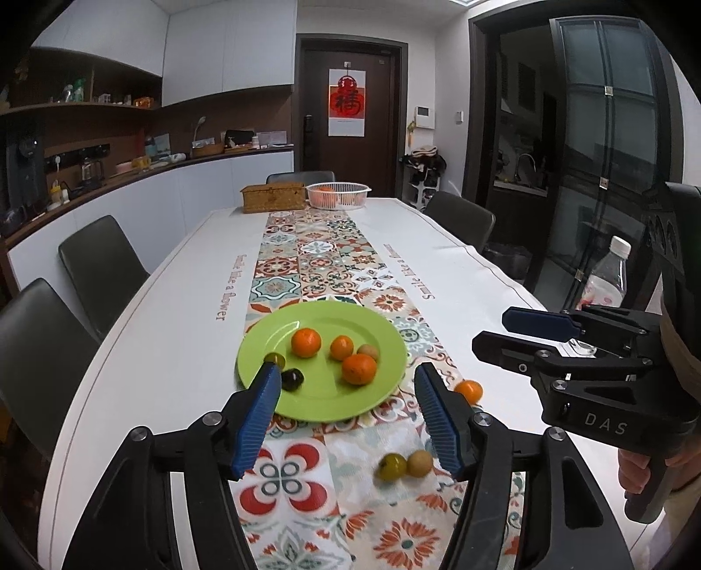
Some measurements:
What's the actual width across the orange located at (305, 341)?
[a] 1.3 cm
[b] 2.3 cm
[c] 3.9 cm
Answer: [c]
Straight-line distance, the orange located at (305, 341) to the green plate located at (324, 398)?
[a] 3.7 cm
[b] 7.8 cm
Answer: [b]
